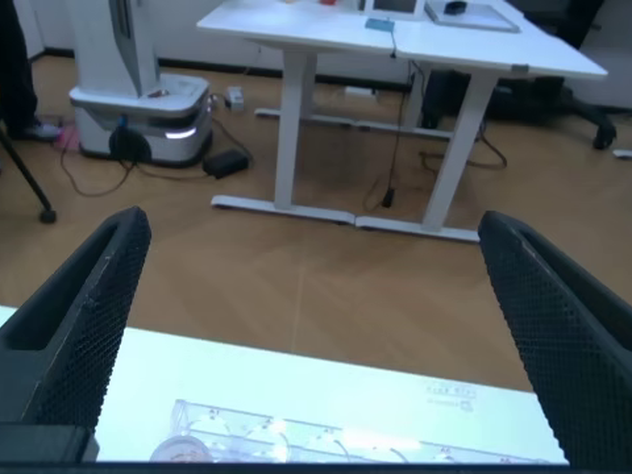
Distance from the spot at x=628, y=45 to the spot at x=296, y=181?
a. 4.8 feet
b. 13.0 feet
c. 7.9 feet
c
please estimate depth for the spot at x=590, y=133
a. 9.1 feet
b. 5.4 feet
a
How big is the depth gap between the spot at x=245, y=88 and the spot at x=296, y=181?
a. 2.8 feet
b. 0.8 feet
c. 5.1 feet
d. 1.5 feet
a
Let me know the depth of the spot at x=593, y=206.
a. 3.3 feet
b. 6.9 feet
b
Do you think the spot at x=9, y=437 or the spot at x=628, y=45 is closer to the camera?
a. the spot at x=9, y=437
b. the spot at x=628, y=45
a
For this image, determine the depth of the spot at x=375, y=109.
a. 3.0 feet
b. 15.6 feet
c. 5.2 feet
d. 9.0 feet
d
